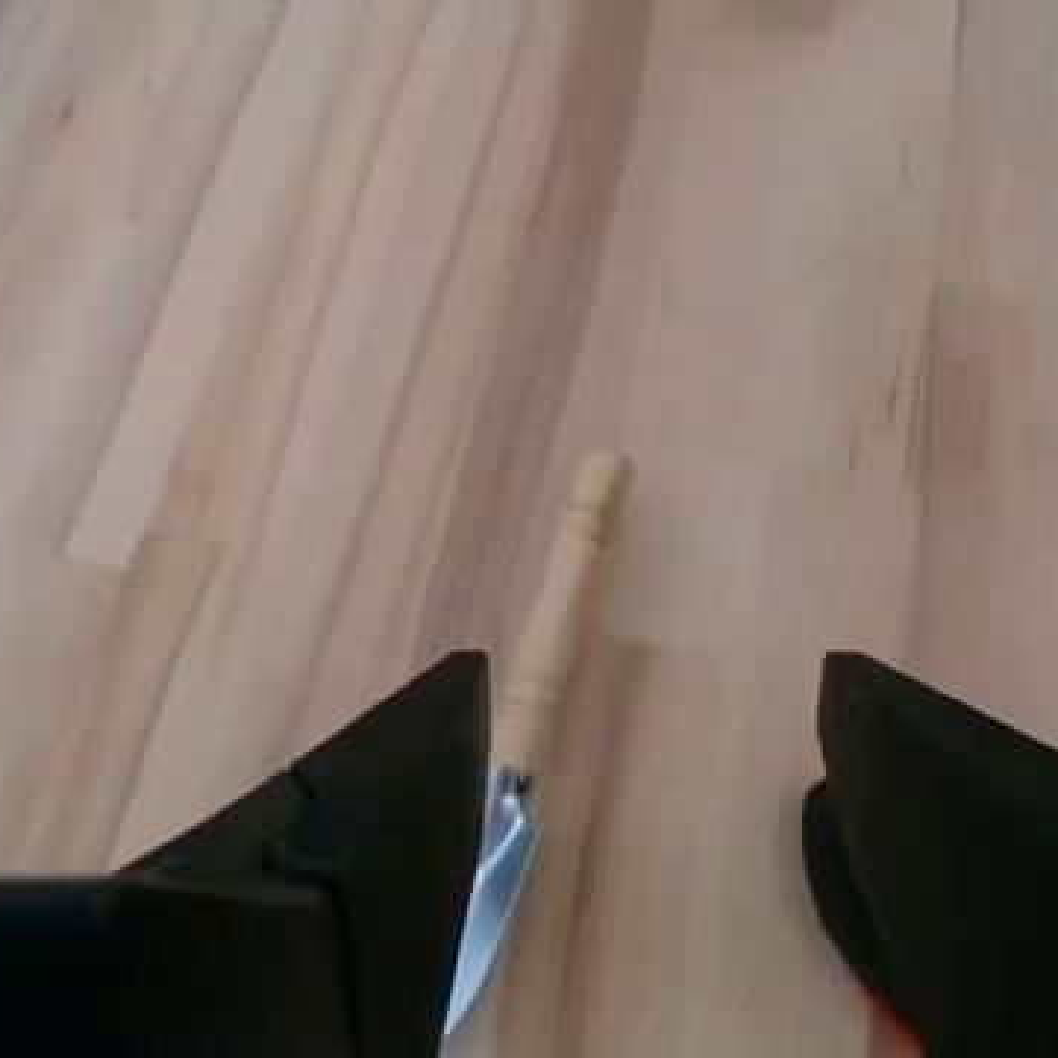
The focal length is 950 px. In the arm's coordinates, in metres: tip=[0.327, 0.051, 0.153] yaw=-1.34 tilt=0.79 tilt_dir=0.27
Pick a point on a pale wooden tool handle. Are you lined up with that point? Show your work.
Pale wooden tool handle: pixel (556, 618)
Going straight down, the gripper lands at: (640, 861)
Error right in the picture: about -0.022 m
Error up in the picture: about 0.065 m
Picture right, in the arm's axes = (cos(yaw), sin(yaw)) = (cos(-1.34), sin(-1.34)) = (0.229, -0.973)
Picture up, in the arm's axes = (-sin(yaw), cos(yaw)) = (0.973, 0.229)
Move = error right * picture right + error up * picture up = -0.022 * (0.229, -0.973) + 0.065 * (0.973, 0.229) = (0.058, 0.036) m
Goal = tip + move = (0.327, 0.051) + (0.058, 0.036) = (0.385, 0.087) m
Distance to move = sqrt(0.058^2 + 0.036^2) = 0.068 m
Lined up (within 0.02 m)? 0.068 >= 0.02, so no
